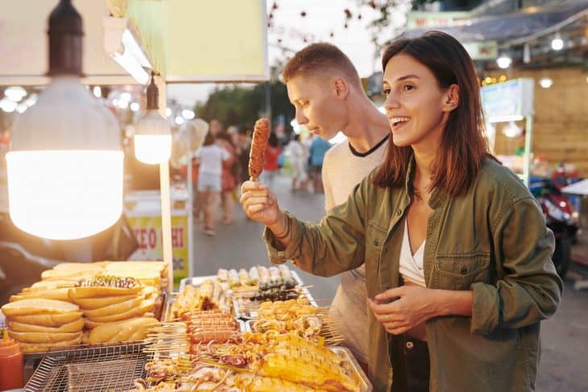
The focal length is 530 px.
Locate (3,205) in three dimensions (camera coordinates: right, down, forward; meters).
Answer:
(-4.28, 0.14, 7.76)

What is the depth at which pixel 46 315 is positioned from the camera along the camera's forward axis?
2.92 meters

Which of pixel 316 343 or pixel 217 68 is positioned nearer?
pixel 316 343

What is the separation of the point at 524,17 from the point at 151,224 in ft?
37.9

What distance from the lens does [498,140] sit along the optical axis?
20750 millimetres

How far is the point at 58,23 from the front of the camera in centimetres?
112

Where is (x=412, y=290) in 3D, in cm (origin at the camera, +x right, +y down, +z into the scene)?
(50, 40, 221)

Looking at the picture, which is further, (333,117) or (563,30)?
(563,30)

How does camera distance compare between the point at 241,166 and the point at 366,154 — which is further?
the point at 241,166

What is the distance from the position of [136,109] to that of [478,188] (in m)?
22.8

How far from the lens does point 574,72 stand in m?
18.8

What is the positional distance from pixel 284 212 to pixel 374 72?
46.3ft

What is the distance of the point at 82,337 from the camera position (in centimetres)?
301

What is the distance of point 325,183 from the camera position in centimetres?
387

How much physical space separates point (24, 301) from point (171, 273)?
1.69m

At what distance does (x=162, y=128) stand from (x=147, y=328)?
1.41 metres

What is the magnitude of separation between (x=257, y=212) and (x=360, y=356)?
133 centimetres

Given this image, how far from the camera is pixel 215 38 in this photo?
4301mm

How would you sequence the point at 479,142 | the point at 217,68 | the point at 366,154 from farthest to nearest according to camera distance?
the point at 217,68, the point at 366,154, the point at 479,142

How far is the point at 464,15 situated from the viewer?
1973cm

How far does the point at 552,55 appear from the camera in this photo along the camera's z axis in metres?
18.9

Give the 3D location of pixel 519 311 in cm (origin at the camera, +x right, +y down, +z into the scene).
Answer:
(92, 47, 214)

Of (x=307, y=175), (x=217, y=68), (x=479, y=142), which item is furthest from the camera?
(x=307, y=175)
